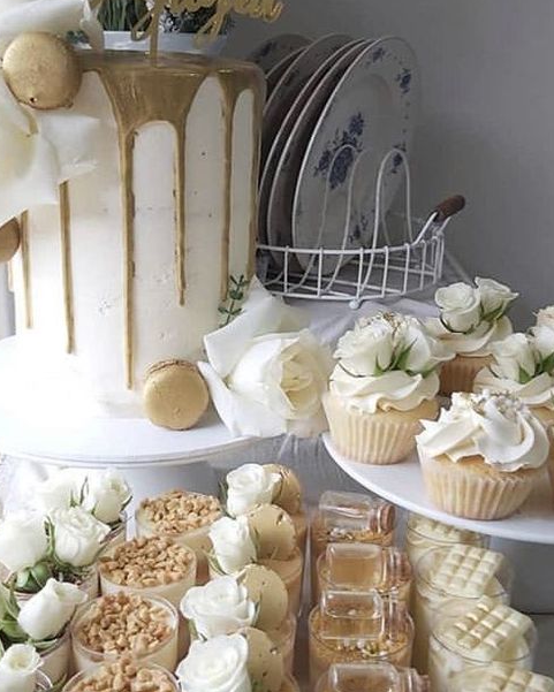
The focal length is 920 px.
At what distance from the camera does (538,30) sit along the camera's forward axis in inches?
59.2

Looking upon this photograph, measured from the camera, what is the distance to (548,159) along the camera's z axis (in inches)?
61.9

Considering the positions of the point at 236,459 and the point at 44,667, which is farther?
the point at 236,459

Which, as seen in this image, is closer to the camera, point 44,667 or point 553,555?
point 44,667

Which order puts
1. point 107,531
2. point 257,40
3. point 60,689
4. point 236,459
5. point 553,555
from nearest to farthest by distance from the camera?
point 60,689 → point 107,531 → point 553,555 → point 236,459 → point 257,40

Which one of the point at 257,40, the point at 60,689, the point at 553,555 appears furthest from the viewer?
the point at 257,40

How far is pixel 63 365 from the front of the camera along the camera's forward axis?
88 centimetres

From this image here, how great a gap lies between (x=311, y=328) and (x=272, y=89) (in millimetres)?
344

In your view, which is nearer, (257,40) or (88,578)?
(88,578)

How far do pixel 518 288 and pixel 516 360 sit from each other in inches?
33.1

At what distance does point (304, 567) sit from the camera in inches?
34.8

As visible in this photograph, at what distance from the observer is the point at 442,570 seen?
777mm

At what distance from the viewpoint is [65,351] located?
2.85ft

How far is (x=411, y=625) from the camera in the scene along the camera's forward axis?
701 mm

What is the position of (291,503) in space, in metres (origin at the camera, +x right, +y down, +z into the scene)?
(0.01, 0.15, 0.85)

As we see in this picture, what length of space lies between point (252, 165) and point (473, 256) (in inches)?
32.3

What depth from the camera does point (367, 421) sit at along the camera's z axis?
0.79 m

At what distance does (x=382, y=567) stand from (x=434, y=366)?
182 millimetres

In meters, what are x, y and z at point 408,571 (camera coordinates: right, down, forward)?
(0.11, 0.19, 0.76)

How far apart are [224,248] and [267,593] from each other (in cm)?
34

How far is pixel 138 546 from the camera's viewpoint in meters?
0.78

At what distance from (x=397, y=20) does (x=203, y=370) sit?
2.88ft

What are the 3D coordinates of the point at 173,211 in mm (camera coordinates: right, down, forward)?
(-92, -119, 818)
